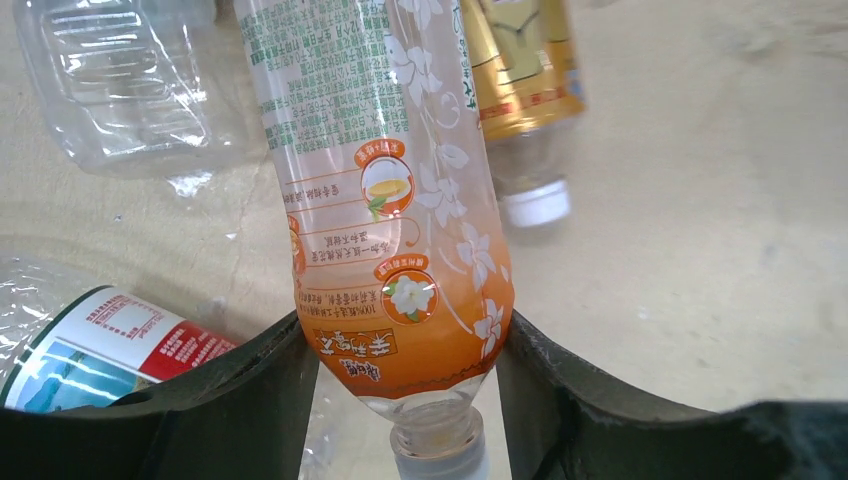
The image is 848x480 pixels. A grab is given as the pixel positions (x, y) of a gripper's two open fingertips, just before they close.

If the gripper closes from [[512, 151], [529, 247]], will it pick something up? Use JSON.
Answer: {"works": true}

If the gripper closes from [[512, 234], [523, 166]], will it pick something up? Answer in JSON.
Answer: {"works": true}

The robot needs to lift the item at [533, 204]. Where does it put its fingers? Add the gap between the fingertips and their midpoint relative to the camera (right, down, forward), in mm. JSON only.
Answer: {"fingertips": [[508, 161], [529, 238]], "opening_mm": 42, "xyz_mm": [47, -23, 227]}

